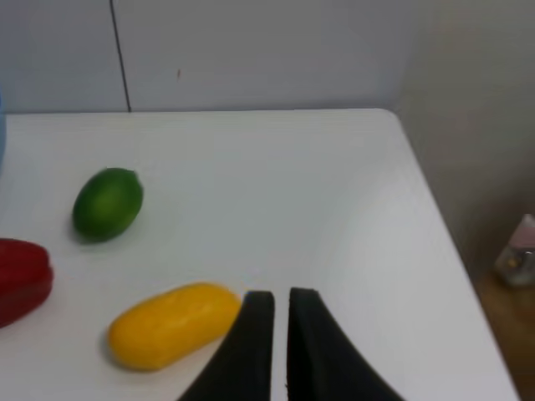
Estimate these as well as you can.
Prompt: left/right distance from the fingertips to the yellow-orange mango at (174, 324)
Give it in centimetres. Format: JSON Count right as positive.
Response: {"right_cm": -7.8}

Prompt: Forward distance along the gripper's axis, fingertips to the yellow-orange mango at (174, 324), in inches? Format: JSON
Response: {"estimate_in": 9.5}

